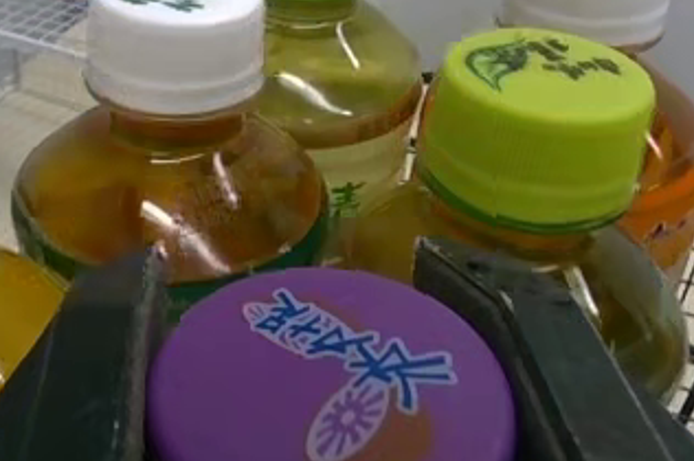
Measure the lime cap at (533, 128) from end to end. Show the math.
True size ≈ 3.0 cm
Opposite edges: (432, 105), (641, 154)
Apparent size = √((641 − 432)² + (154 − 105)²) = 215 px
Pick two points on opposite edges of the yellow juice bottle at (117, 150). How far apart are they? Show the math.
True size ≈ 4.7 cm
Opposite edges: (16, 183), (250, 107)
Apparent size = √((250 − 16)² + (183 − 107)²) = 246 px
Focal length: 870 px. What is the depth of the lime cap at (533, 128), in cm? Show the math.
Depth = focal length × true size ÷ apparent size = 870 × 3.0 ÷ 215 = 12.1 cm
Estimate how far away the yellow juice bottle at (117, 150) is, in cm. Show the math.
Depth = focal length × true size ÷ apparent size = 870 × 4.7 ÷ 246 = 16.6 cm
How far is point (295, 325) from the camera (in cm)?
7.6
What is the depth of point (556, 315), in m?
0.07
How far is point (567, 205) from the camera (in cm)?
12.3
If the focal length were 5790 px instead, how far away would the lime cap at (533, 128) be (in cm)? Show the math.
Depth = focal length × true size ÷ apparent size = 5790 × 3.0 ÷ 215 = 80.8 cm
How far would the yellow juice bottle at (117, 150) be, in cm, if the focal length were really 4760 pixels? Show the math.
Depth = focal length × true size ÷ apparent size = 4760 × 4.7 ÷ 246 = 90.9 cm
